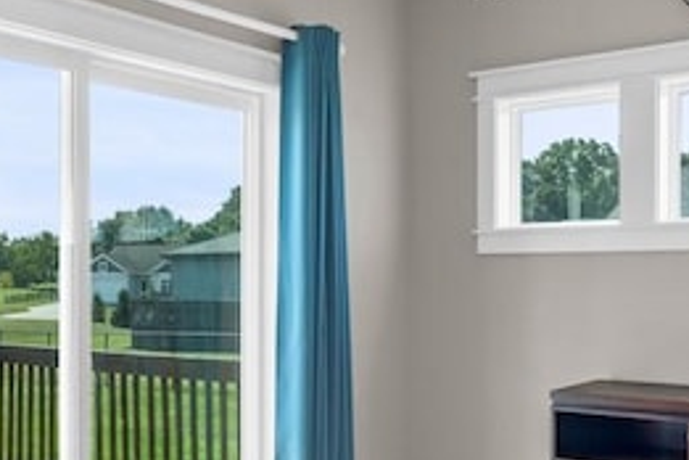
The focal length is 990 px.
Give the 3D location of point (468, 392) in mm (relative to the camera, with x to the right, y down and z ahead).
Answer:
(541, 711, 4299)

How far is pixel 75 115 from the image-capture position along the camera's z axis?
314 centimetres

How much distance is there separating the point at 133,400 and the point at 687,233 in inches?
83.1

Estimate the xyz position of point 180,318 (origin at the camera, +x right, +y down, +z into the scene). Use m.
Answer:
(-0.58, 0.32, 3.54)

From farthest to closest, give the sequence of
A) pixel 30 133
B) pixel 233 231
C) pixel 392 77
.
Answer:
pixel 392 77 > pixel 233 231 > pixel 30 133

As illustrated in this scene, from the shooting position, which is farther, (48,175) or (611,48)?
(611,48)

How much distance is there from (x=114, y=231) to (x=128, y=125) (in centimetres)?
36

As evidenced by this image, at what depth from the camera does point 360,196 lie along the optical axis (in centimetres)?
421

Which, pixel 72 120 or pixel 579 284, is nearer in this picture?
pixel 72 120

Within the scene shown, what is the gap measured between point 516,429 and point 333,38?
5.81ft

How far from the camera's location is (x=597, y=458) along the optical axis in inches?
136

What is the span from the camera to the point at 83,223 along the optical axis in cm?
314

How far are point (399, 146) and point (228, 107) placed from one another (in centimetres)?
100

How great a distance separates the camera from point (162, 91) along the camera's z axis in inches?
137

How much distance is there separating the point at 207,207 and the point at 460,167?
1243 millimetres

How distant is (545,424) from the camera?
13.3ft

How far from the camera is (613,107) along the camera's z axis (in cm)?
401

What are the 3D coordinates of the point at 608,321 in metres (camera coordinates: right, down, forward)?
(1.04, 0.36, 3.92)

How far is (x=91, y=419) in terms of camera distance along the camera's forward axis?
3.14 meters

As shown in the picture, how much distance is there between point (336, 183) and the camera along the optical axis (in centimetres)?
381

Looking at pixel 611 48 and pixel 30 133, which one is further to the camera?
pixel 611 48

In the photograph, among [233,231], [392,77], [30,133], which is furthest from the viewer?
[392,77]

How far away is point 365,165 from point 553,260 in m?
0.88
